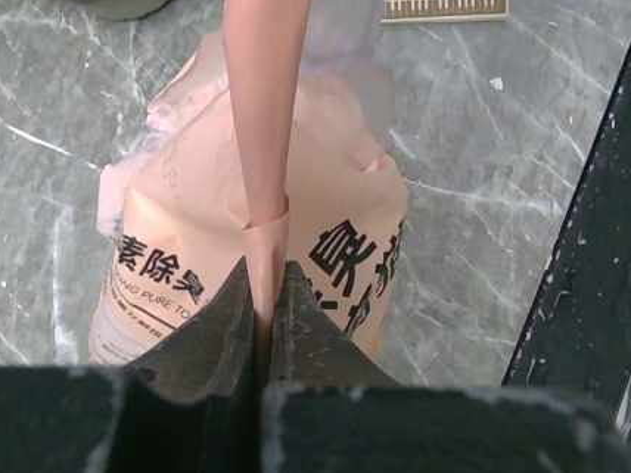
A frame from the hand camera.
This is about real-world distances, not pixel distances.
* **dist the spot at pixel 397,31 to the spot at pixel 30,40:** 0.29 meters
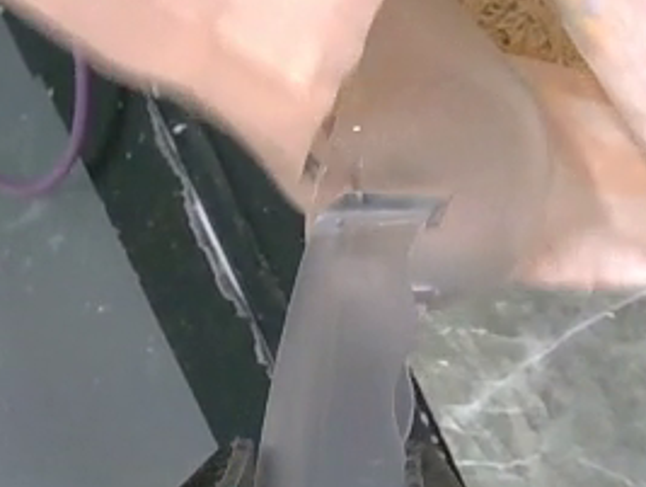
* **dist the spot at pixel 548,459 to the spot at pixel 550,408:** 0.02 meters
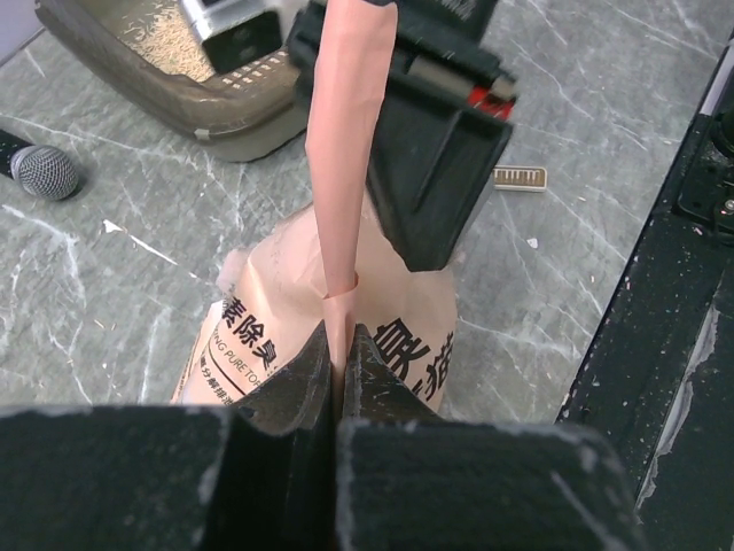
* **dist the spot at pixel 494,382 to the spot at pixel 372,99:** 0.28 meters
